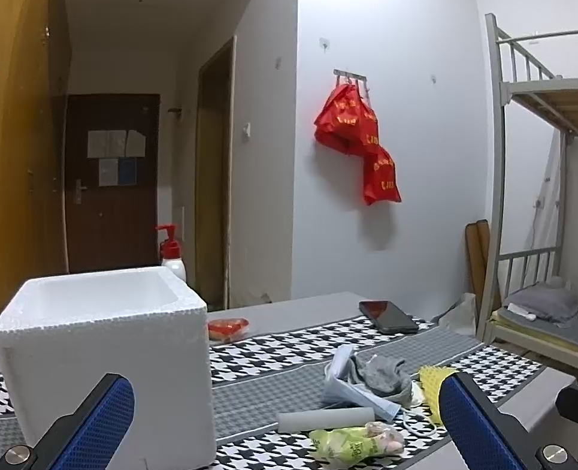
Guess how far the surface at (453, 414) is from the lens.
about 0.10 m

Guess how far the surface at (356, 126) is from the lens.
about 1.62 m

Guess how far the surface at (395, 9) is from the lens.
about 1.83 m

